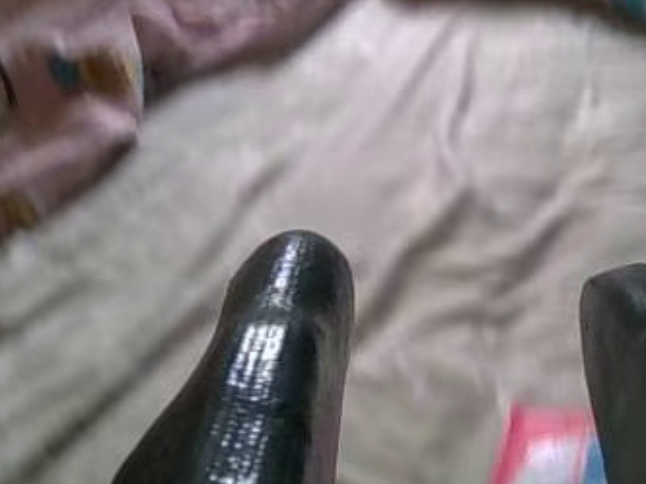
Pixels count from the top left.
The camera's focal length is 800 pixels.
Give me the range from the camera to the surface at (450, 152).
Roughly 779 mm
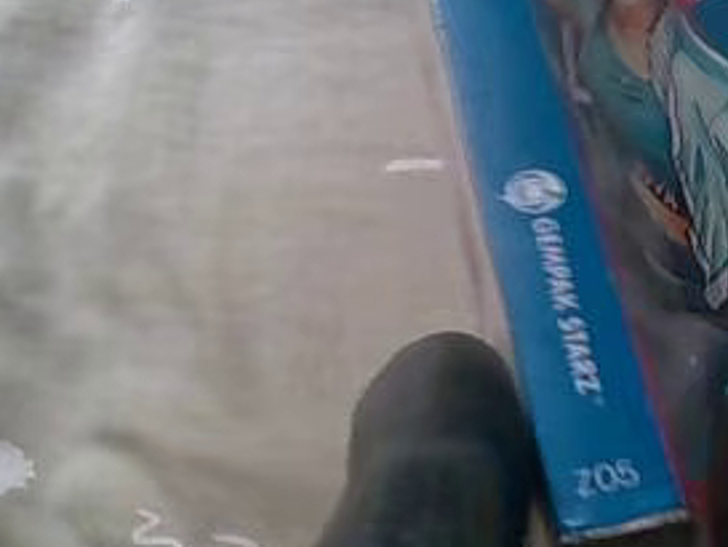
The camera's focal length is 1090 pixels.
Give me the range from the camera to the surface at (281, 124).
Roughly 281 mm
